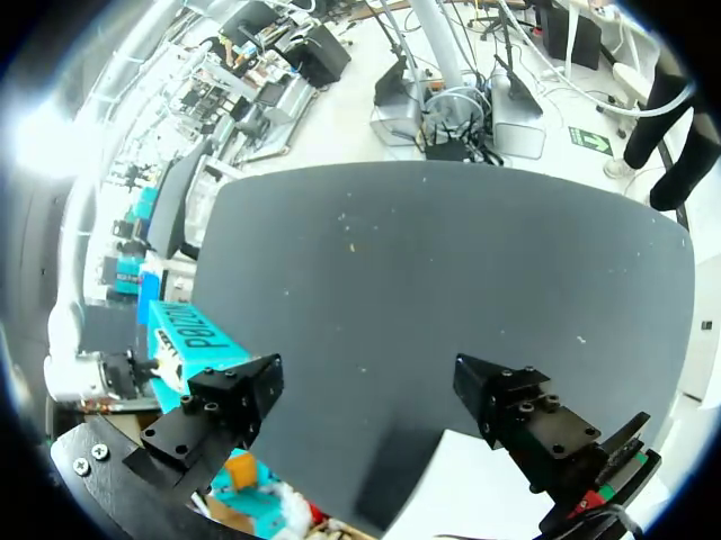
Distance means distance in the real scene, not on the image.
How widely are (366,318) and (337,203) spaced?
197 millimetres

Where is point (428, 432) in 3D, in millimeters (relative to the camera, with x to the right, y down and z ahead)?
(83, 208, 260)

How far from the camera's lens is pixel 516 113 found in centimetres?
63.3

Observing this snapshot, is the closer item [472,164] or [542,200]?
[542,200]

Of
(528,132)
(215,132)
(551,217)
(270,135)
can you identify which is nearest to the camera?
(551,217)

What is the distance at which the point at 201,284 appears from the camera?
23.69 inches

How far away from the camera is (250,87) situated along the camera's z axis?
1405 millimetres

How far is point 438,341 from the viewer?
278mm

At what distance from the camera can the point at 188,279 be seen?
1.197 metres

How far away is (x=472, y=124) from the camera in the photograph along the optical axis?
0.830 meters

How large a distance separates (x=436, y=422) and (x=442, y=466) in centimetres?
7.4

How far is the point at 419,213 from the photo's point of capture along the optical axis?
0.315 meters

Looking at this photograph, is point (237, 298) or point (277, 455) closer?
point (277, 455)

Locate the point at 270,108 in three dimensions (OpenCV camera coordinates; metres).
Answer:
(-0.781, -1.372, 1.476)

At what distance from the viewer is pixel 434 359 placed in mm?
277

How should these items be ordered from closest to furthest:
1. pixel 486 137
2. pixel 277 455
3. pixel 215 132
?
pixel 277 455 < pixel 486 137 < pixel 215 132

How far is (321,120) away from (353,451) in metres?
2.003

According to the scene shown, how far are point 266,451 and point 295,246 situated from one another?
458 mm

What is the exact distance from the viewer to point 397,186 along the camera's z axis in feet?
1.109

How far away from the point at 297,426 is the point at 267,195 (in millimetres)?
490

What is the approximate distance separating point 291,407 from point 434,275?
1.107 feet

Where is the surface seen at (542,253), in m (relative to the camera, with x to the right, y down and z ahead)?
(0.214, -0.027, 0.232)

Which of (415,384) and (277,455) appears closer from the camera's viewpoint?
(415,384)
